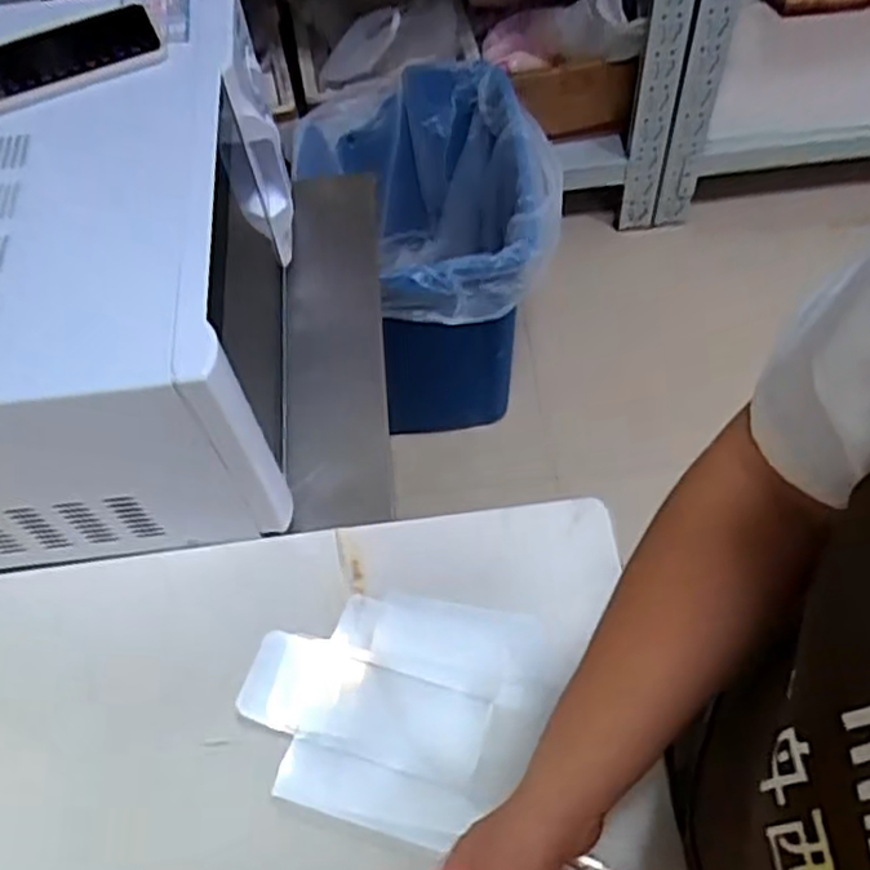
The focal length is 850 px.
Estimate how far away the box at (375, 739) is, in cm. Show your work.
Edge pixels: (236, 711), (547, 711)
Actual span ~ 24.7 cm
Span in pixels = 547 - 236 = 311 px
Distance = focal length * actual span / span in pixels = 850 * 24.7 / 311 = 67.5 cm
